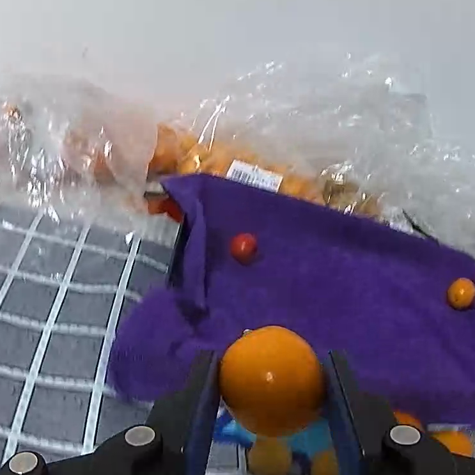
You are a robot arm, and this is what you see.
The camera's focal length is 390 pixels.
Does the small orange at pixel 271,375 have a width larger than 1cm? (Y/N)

Y

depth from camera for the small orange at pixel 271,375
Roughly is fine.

4in from the camera.

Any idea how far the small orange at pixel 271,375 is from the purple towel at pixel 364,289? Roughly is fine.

Best guess: 11in.

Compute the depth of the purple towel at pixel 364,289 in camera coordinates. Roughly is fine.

Around 14in.

